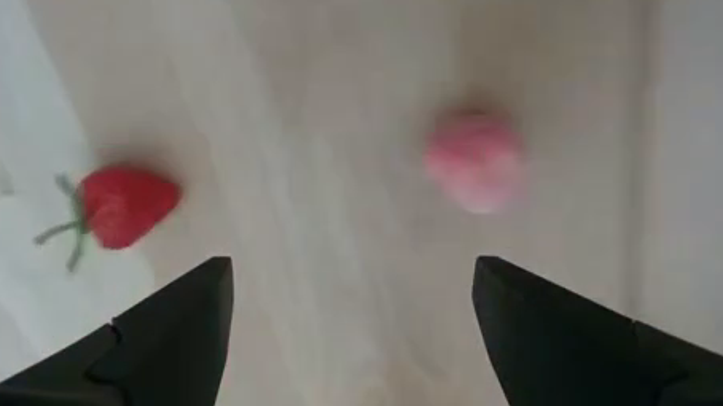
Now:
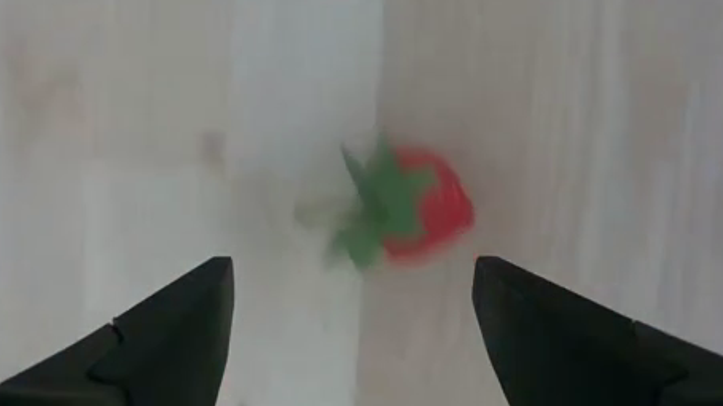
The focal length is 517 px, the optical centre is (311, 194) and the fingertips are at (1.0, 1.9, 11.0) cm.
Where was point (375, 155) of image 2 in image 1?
[84, 177]
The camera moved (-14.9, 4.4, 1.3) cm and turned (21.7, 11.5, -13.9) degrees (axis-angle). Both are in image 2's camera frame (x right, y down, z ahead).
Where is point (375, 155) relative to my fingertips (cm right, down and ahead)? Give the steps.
Same point in image 1: (84, 177)
Lens distortion: small
Corrected for the turn = (84, 177) rotated by (-21.7, -11.5, 13.9) degrees = (-80, 309)
Parallax in x = -80 − 375 = -455 px
Pixels from centre = -80 − 311 = -391 px
Depth = (focal length × move right − pixels from centre × move ahead) / parallax = (517 × (-14.9) − (-391) × 1.3) / (-455) = (-7703.3 − (-508.3)) / (-455) = -7195 / (-455) = 15.8 cm
Right of the camera = (x − centre x) × depth / focal length = (375 − 311) × 15.8 / 517 = 2.0 cm
Down from the camera = (y − centre y) × depth / focal length = (155 − 194) × 15.8 / 517 = -1.2 cm
From the fingertips = (right, down, depth) − fingertips = (2.0, -1.2, 15.8) − (1.0, 1.9, 11.0) = (1.0, -3.1, 4.8) cm
If I closed now, would that point be between the fingertips? no
